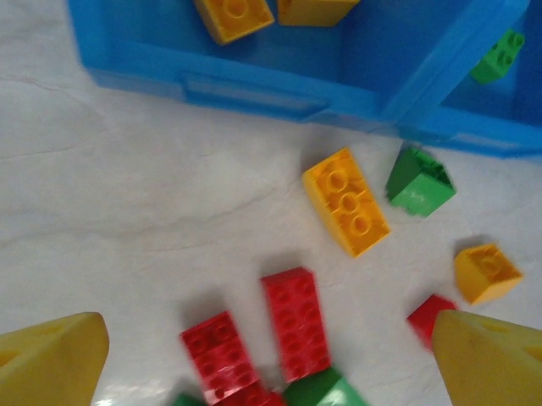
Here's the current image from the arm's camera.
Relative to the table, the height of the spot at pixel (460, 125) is 6 centimetres.
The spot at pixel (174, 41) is 0 centimetres above the table.
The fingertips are 12 centimetres off the table.
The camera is 21 centimetres above the table.
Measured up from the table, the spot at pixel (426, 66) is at 8 centimetres.
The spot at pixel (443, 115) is 6 centimetres above the table.
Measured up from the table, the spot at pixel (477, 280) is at 2 centimetres.
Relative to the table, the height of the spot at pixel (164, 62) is 6 centimetres.
